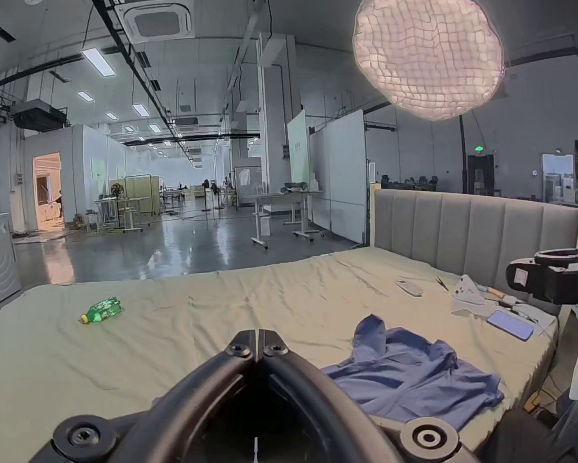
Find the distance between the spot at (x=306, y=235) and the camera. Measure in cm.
395.4

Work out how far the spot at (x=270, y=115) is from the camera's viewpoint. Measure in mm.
6062

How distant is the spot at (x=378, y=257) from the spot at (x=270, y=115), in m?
5.769

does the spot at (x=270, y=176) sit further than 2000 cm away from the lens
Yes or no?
no

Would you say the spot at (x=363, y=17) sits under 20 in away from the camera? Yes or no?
no

